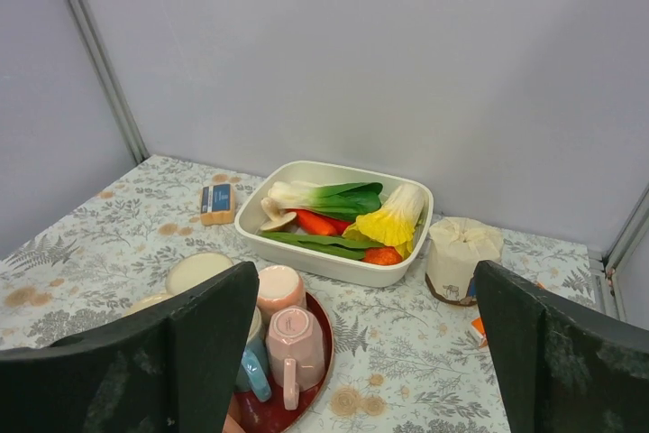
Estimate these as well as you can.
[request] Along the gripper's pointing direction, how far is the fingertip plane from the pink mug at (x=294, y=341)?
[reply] 12.1 centimeters
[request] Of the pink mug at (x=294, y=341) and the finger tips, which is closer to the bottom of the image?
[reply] The pink mug at (x=294, y=341)
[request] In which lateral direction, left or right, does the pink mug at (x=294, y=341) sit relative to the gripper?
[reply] Left
